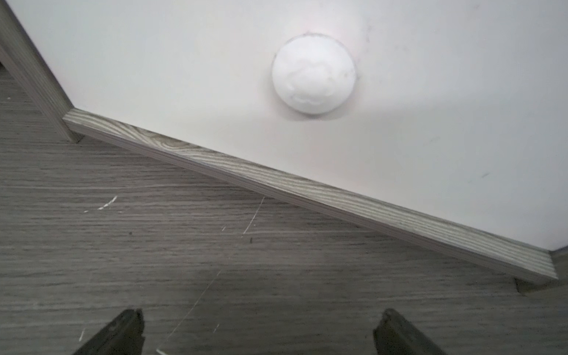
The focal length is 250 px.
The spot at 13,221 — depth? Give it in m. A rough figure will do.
Somewhere near 0.13 m.
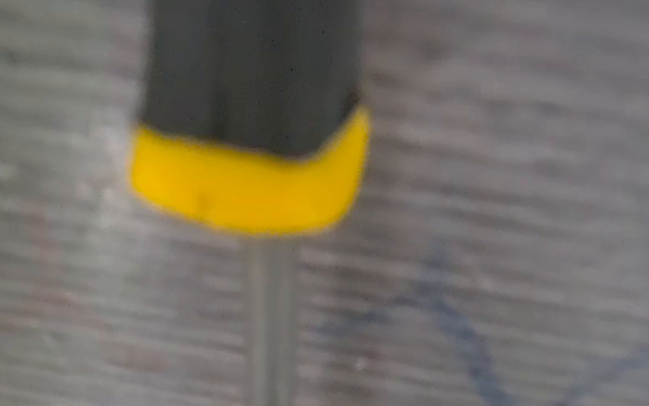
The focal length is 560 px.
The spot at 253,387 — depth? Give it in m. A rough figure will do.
Somewhere near 0.06 m.
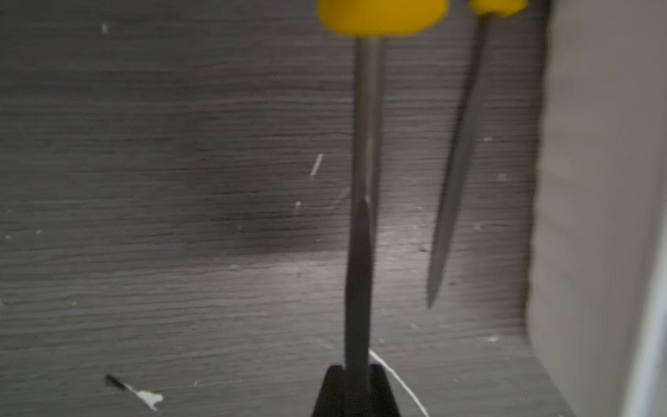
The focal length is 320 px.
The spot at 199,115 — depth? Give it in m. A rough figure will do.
Somewhere near 0.12 m.
